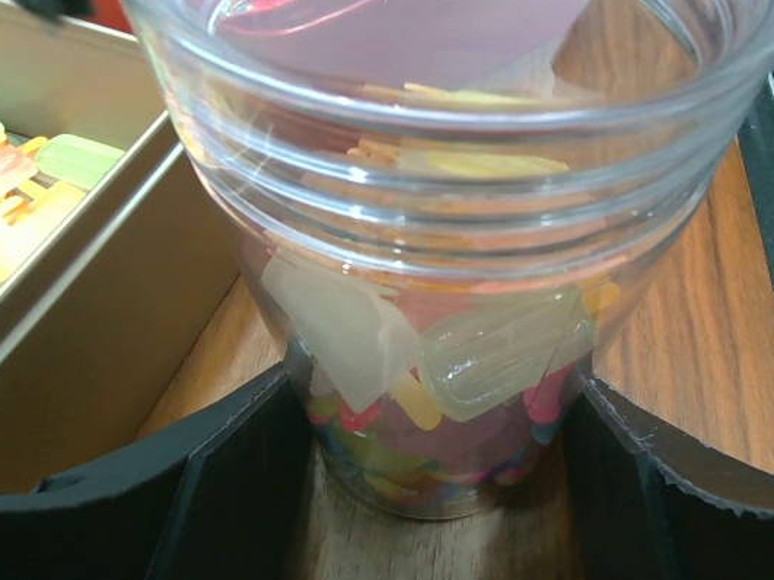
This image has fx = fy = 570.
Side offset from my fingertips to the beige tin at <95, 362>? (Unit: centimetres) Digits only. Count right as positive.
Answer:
-7.2
